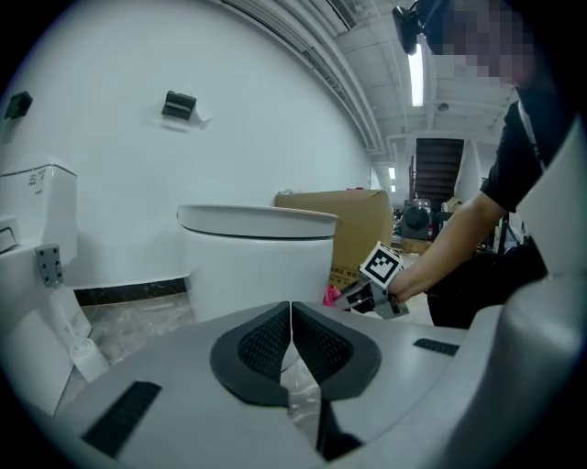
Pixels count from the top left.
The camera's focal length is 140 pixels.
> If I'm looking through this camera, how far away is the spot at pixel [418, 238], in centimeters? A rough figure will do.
It's about 228 centimeters away.
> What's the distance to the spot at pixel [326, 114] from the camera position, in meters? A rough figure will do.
It's 1.50 meters away.
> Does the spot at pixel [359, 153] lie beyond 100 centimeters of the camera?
Yes
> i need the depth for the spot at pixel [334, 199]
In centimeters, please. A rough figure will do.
Estimated at 75 centimeters.
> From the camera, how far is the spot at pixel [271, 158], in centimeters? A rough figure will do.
The camera is 101 centimeters from the spot at pixel [271, 158].
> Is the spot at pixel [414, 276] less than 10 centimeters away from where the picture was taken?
No
